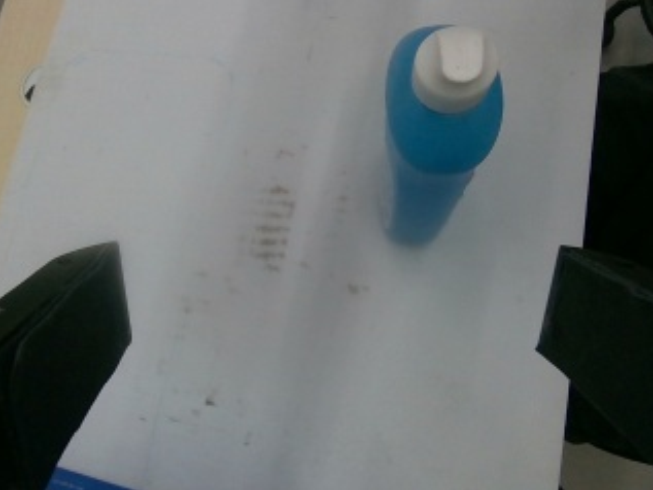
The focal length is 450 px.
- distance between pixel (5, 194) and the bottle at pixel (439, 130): 403 millimetres.
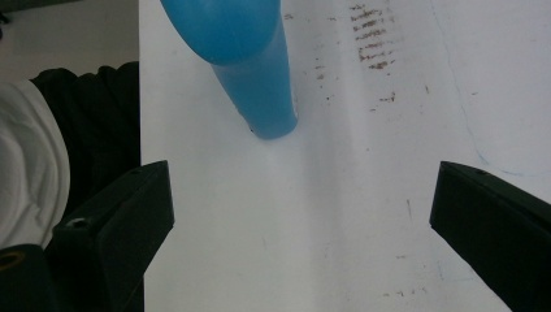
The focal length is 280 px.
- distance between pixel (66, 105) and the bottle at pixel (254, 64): 390 millimetres.
